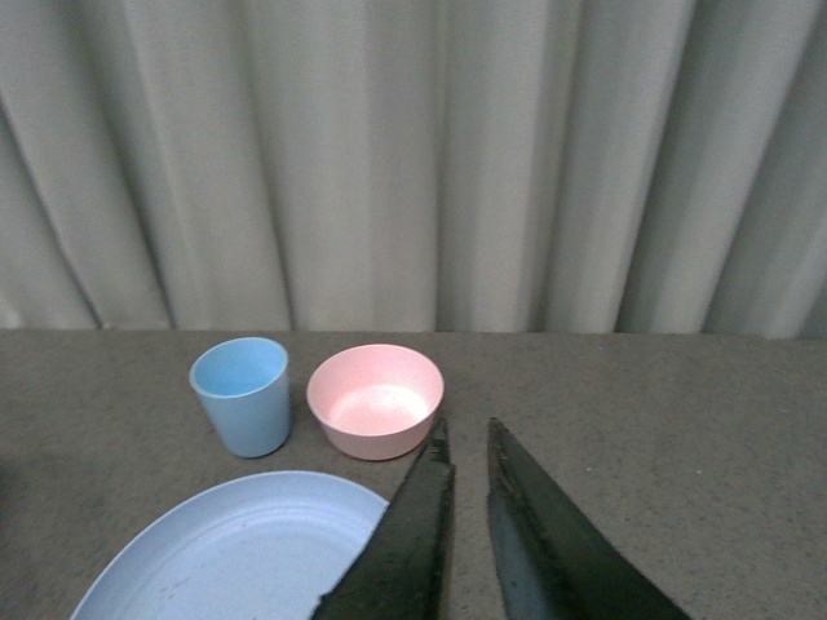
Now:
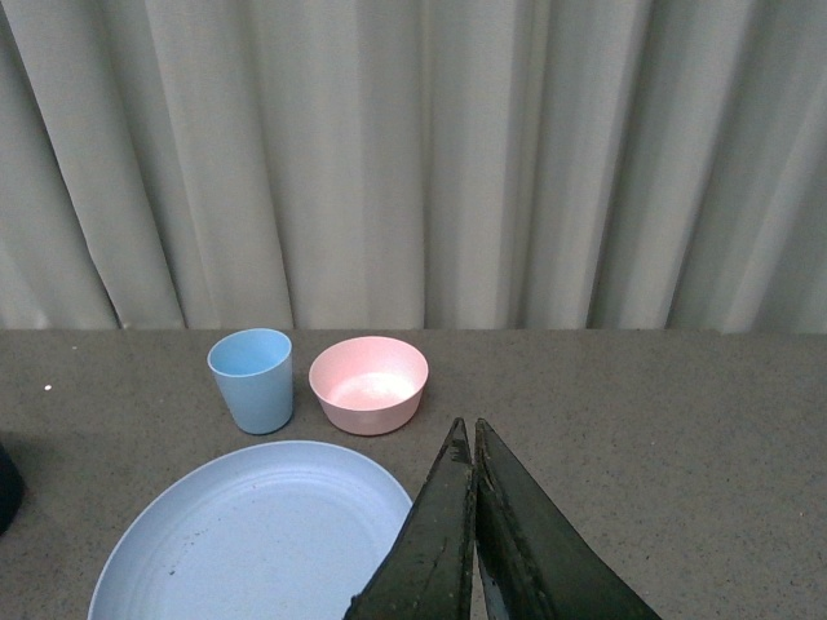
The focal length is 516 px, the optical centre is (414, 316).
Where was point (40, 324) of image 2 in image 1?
[13, 323]
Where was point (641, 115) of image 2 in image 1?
[688, 94]
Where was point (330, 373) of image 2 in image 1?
[331, 388]
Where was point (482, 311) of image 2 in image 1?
[500, 313]
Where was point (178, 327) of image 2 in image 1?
[164, 328]
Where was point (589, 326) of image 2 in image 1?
[618, 329]
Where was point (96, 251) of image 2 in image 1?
[69, 245]
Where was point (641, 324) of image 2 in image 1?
[676, 328]
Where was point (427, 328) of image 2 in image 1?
[439, 331]
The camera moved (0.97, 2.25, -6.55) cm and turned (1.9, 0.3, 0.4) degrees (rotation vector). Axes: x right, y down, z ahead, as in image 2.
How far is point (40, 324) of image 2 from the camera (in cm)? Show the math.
In image 1: (13, 323)
Lens distortion: small
Corrected for the turn = (13, 323) rotated by (-1.9, -0.3, -0.4) degrees = (8, 343)
Shift in x = 8 - 40 = -32 px
Pixels from centre = 8 - 414 = -406 px
Depth = (focal length · move right - pixels from centre · move ahead) / shift = (516 · 0.97 - (-406) · (-6.55)) / (-32) = (500.52 - 2659.3) / (-32) = -2158.78 / (-32) = 67.5 cm
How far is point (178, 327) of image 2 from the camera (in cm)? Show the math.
In image 1: (164, 328)
Lens distortion: small
Corrected for the turn = (164, 328) rotated by (-1.9, -0.3, -0.4) degrees = (160, 347)
Shift in y = 347 - 327 = 20 px
Pixels from centre = 347 - 316 = 31 px
Depth = (focal length · move down - pixels from centre · move ahead) / shift = (516 · 2.25 - 31 · (-6.55)) / 20 = (1161 - (-203.05)) / 20 = 1364.05 / 20 = 68.2 cm
